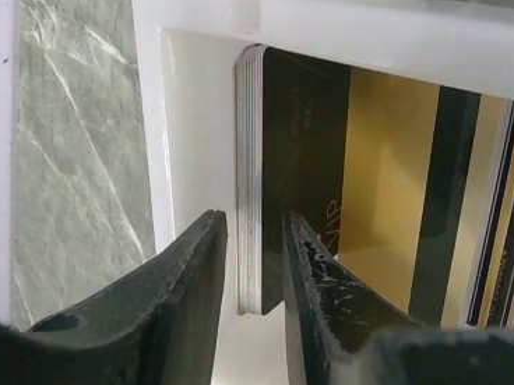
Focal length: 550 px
**Question:** State whether the white plastic box near column 365, row 14 appears left or right of the gripper. Answer in a sentence.
**Answer:** Horizontally, the white plastic box near column 365, row 14 is offset from the gripper to the right.

**Question:** Would moving the gripper 0.024 metres in its pointing direction leave it still before the white plastic box near column 365, row 14? True or false?
**Answer:** false

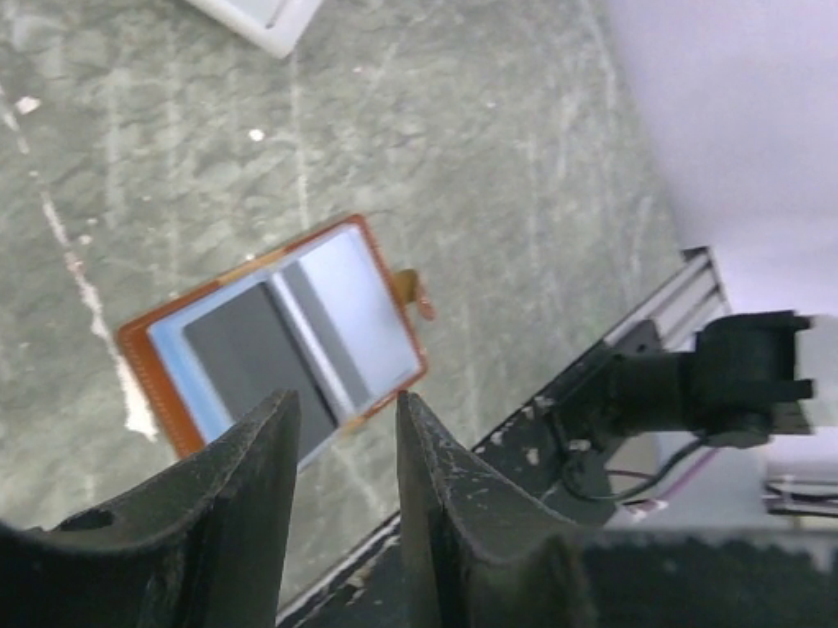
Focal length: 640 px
**Question:** State whether the white plastic box near column 269, row 2 appears left or right of the gripper. Answer in a sentence.
**Answer:** Horizontally, the white plastic box near column 269, row 2 is offset from the gripper to the left.

**Question:** Would moving the gripper 0.6 metres in its pointing direction leave it still before the white plastic box near column 269, row 2? True or false?
**Answer:** false

